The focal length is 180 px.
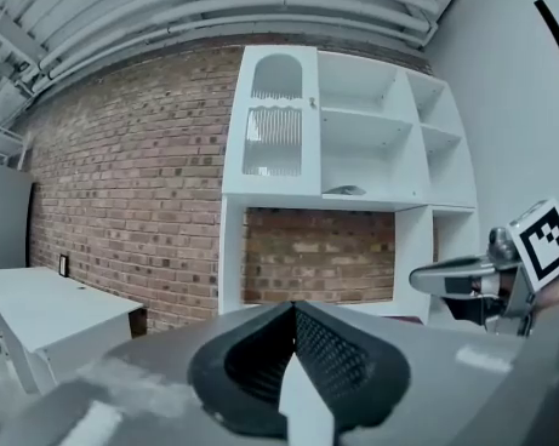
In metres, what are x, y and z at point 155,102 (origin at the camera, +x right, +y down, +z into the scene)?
(-0.784, -0.737, 0.886)

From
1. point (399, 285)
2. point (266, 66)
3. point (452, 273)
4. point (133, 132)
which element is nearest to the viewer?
point (452, 273)

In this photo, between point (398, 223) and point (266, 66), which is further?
point (398, 223)

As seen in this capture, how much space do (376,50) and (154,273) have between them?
200.3cm

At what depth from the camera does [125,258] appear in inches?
33.45

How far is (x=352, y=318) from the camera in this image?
3.34 inches

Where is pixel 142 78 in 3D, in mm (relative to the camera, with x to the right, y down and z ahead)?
(-993, -1005, 904)

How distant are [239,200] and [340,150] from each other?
1.690ft

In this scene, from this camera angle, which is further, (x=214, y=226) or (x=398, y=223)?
(x=214, y=226)

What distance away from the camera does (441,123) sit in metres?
0.64

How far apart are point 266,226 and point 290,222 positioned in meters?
0.11

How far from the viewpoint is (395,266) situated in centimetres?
73.4

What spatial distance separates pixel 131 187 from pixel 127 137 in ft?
1.11

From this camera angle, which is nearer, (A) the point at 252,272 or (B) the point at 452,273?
(B) the point at 452,273

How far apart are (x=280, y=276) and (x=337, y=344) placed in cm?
78.5

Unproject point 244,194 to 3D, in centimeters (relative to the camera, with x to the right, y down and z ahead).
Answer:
(-10.6, -8.5, 54.1)

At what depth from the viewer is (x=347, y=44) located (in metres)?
0.89

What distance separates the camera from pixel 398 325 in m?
0.07

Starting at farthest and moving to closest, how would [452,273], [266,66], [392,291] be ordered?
[392,291], [266,66], [452,273]

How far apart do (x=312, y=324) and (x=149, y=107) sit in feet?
4.54

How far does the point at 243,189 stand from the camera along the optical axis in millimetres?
530

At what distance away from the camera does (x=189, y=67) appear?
896mm

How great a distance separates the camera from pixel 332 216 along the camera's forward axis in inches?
32.83
